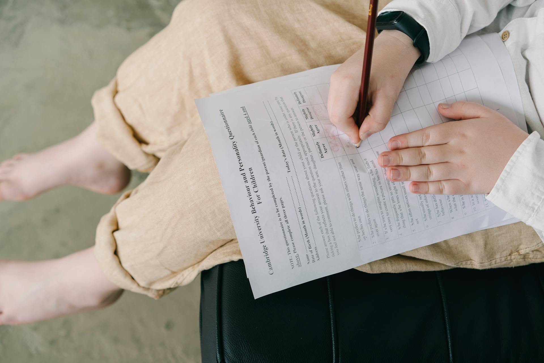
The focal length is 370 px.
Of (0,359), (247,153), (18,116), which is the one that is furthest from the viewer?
(18,116)

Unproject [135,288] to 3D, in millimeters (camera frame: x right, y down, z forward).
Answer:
(-221, 173, 591)

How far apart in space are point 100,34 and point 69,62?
5.1 inches

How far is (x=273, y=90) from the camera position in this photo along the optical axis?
511 mm

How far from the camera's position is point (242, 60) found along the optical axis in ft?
1.91

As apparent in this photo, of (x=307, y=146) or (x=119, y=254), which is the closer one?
(x=307, y=146)

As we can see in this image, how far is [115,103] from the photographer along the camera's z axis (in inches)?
26.4

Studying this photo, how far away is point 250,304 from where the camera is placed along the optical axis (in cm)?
48

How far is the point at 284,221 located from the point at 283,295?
113 millimetres

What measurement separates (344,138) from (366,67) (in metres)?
0.11

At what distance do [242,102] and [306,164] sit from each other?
0.12 m

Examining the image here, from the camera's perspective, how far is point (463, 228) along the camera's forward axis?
0.49 m

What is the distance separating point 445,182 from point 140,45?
1004mm

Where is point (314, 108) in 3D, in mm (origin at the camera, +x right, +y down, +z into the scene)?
(58, -100, 503)

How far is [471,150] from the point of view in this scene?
46 centimetres

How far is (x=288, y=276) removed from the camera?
17.9 inches

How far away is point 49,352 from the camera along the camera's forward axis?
0.87 meters

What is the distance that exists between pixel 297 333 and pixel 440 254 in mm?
223

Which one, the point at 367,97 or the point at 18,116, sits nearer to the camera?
the point at 367,97

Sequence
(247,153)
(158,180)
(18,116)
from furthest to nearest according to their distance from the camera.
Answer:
(18,116), (158,180), (247,153)

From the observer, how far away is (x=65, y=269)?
0.67m

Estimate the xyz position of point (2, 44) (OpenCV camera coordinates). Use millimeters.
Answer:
(-833, -422, 1130)

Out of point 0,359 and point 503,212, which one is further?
point 0,359
